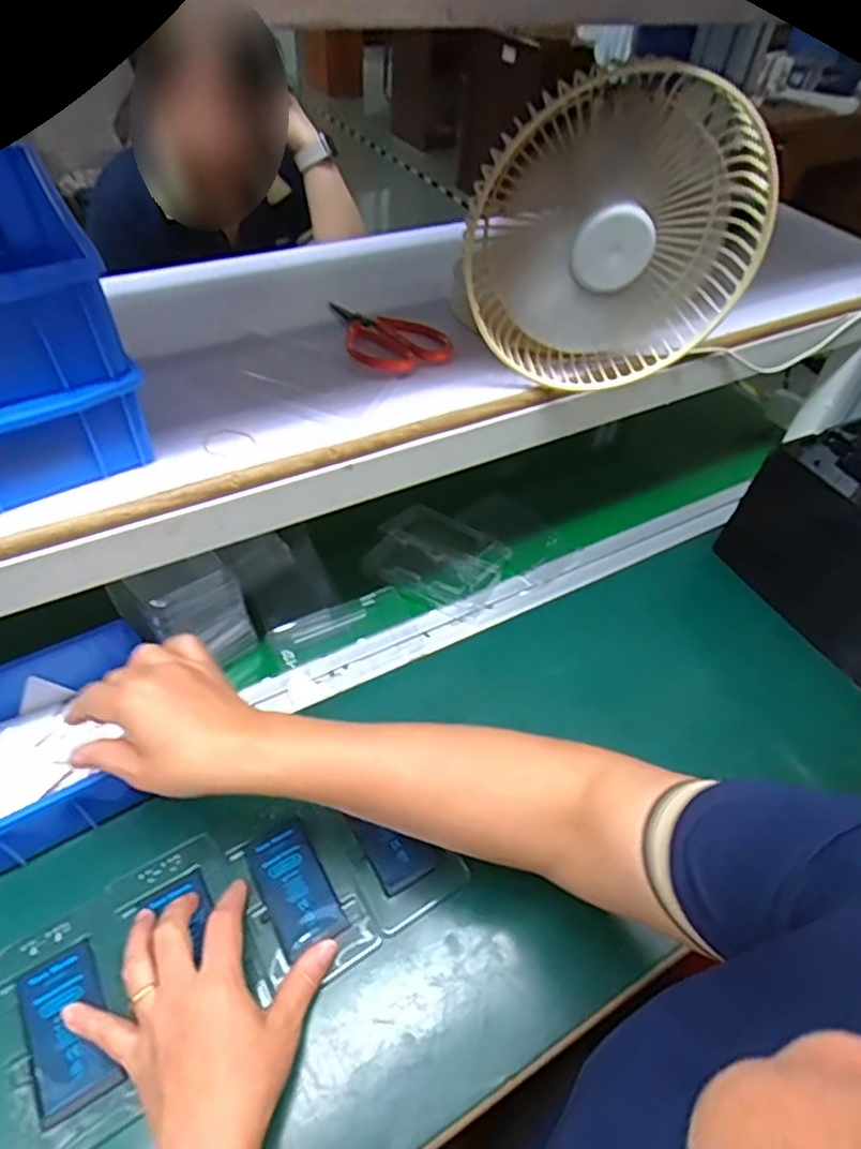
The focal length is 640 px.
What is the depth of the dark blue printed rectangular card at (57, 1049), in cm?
39.0
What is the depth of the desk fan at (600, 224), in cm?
44.7
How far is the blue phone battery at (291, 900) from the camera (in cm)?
45.0
